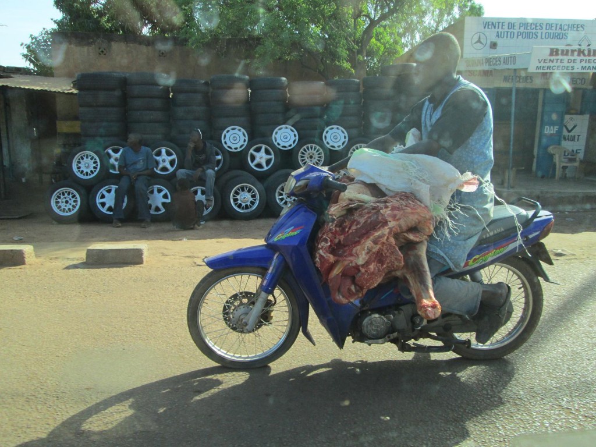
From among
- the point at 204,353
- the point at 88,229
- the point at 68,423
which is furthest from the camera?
the point at 88,229

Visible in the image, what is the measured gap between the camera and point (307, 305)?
343 centimetres

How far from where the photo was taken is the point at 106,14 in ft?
65.7

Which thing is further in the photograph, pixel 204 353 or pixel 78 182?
pixel 78 182

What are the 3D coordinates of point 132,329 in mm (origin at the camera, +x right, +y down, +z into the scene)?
(-1338, 858, 4297)

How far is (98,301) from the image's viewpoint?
16.4ft

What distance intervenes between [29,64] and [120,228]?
753 inches

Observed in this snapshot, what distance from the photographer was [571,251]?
710cm

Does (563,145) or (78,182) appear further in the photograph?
(563,145)

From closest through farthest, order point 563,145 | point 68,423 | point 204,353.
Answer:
1. point 68,423
2. point 204,353
3. point 563,145

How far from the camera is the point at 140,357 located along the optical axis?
378 cm

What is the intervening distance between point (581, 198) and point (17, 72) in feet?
58.1

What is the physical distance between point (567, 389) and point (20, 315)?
4321mm

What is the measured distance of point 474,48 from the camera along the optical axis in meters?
13.8

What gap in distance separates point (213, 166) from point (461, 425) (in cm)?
711

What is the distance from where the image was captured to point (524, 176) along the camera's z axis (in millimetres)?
14125

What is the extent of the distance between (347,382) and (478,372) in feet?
2.96

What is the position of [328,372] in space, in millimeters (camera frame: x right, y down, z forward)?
(202, 987, 3518)

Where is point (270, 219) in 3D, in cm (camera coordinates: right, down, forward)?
(-50, -7, 978)

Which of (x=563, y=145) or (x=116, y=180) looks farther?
(x=563, y=145)

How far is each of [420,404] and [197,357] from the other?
158cm

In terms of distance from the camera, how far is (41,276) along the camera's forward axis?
5816 mm

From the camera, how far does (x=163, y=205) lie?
30.8 ft
